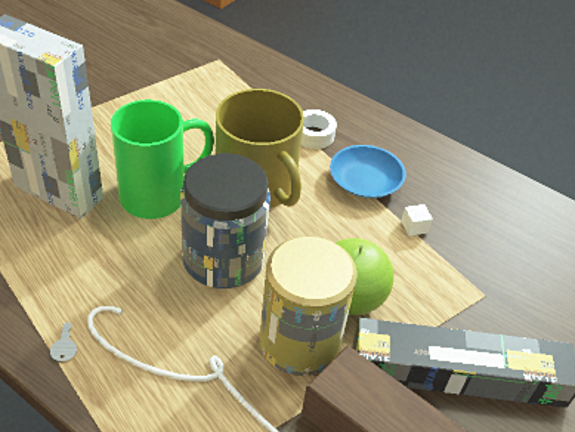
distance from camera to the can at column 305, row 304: 59.7 cm.
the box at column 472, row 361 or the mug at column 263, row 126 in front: The box.
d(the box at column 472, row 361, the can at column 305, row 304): 16.6 cm.
